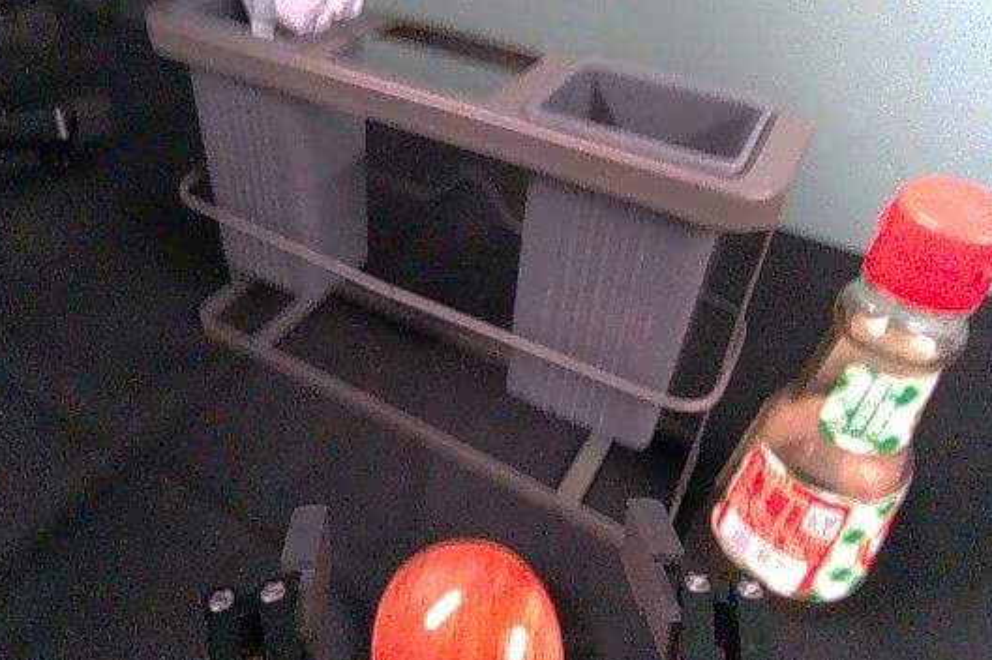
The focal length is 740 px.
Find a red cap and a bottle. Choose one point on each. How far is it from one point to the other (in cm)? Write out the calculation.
Red cap: at (946, 239), depth: about 18.4 cm
Bottle: at (816, 477), depth: about 23.2 cm
Gap in the image plane: about 7.5 cm
Depth gap = 23.2 - 18.4 = 4.8 cm
Straight-line distance = sqrt(gap in the image plane^2 + depth gap^2) = sqrt(7.5^2 + 4.8^2) = 8.9 cm
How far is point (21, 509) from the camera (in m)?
0.30
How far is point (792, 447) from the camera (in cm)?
23.7
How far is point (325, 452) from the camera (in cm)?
32.0
